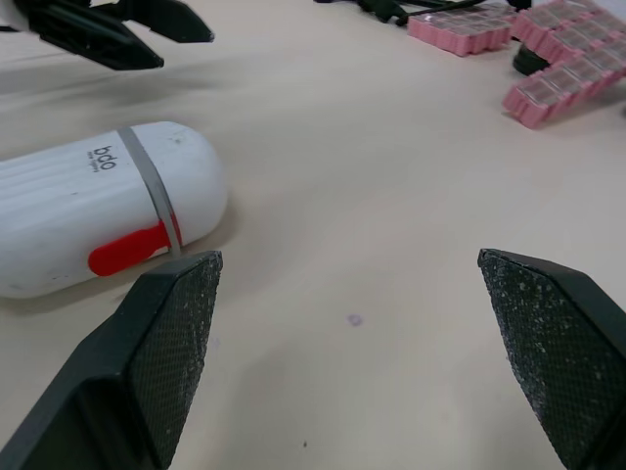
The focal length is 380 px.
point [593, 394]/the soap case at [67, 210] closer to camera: Point [593, 394].
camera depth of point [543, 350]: 2.9 in.
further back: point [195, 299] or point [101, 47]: Point [101, 47].
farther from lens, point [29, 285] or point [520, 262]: Point [29, 285].
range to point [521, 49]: 14.2 in.
